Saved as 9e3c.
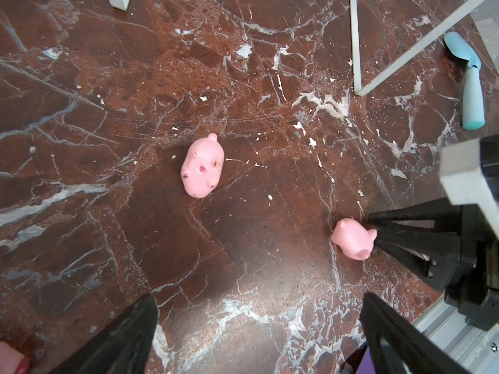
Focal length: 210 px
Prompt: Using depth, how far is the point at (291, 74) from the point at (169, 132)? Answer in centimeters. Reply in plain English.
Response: 15.8 cm

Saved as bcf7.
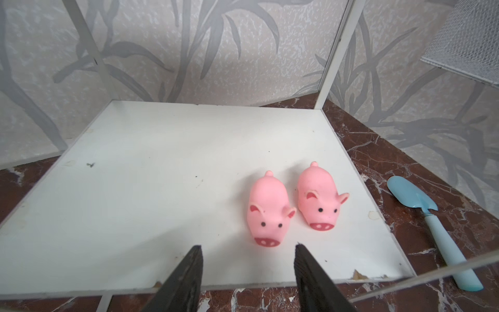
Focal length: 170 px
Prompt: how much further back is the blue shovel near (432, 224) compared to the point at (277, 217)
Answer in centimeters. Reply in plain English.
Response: by 19.1 cm

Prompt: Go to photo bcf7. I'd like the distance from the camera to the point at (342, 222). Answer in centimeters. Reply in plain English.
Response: Close to 14.5 cm.

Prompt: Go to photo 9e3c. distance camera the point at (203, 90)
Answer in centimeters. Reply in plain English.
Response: 21.5 cm from the camera.

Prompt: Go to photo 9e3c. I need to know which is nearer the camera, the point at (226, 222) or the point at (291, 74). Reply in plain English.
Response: It's the point at (226, 222).

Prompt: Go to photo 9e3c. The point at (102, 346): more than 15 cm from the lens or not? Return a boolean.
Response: False

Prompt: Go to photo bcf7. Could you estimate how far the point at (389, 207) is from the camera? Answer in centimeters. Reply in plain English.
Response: Roughly 35.0 cm from the viewpoint.

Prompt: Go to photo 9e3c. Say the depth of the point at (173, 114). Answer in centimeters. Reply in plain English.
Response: Depth: 20.1 cm.

